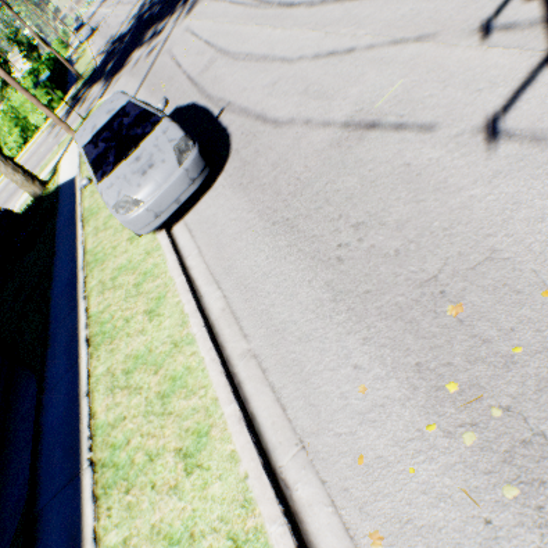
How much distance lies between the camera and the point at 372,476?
308 cm

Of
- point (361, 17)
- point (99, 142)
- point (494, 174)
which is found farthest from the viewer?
point (99, 142)

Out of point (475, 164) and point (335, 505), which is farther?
point (475, 164)

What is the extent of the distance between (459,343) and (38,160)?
2690 cm

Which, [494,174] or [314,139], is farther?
[314,139]

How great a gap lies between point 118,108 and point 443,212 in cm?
667

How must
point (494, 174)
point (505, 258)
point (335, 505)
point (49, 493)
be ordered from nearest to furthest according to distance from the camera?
point (335, 505) < point (505, 258) < point (494, 174) < point (49, 493)

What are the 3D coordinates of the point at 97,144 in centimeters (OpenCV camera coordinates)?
(-323, -231, 831)

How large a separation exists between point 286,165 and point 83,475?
4.89m

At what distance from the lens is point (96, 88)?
2543 cm

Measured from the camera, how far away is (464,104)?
485 cm

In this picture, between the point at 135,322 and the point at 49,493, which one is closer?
the point at 49,493

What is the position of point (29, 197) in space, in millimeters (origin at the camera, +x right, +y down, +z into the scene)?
(-10703, -3247, 19583)

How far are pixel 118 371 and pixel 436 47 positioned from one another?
19.1ft

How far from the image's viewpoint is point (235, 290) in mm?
5559

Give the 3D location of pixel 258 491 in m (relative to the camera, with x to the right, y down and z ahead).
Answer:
(-0.13, 1.78, 3.45)

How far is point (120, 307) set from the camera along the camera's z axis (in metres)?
7.15

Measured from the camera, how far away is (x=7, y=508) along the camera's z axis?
313 inches

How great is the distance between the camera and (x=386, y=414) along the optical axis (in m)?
3.30

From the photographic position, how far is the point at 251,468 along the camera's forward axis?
363 cm

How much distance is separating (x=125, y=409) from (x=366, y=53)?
606 centimetres

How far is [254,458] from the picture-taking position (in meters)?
3.67

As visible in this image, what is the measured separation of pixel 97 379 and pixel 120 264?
8.59 ft
